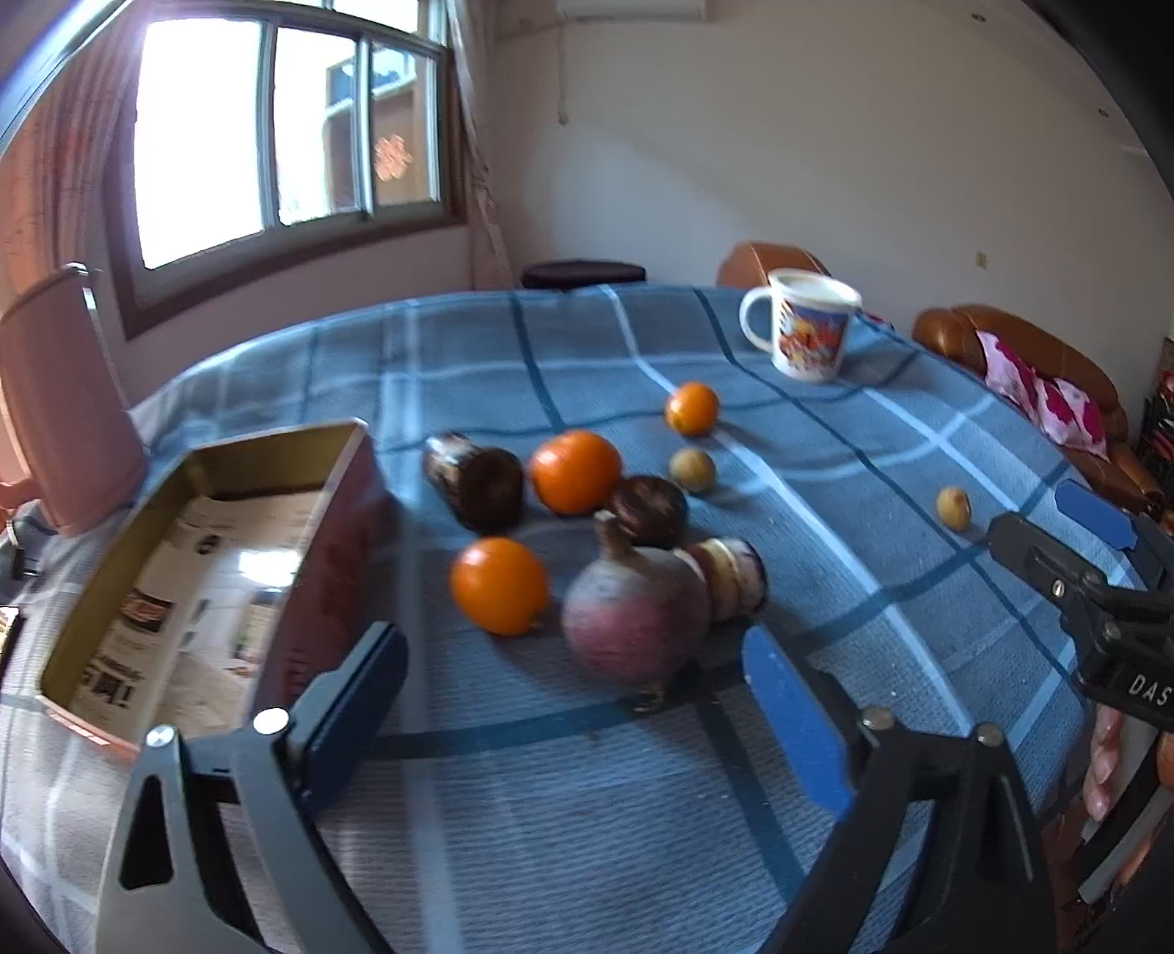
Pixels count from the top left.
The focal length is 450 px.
Q1. In the OpenGL convention, where the camera looks down the negative z axis, which object has the more negative z value, the dark cut fruit at (481,481) or the reddish pomegranate?
A) the dark cut fruit B) the reddish pomegranate
A1. A

Q2. In 'the reddish pomegranate is ___ the camera than the dark cut fruit at (481,481)', which phrase, closer to or farther from, would make the sentence right?
A) farther from B) closer to
A2. B

Q3. In the picture, is moving to the open metal tin at (213,558) from the centre a move away from or towards the left edge?
A) away from B) towards
A3. B

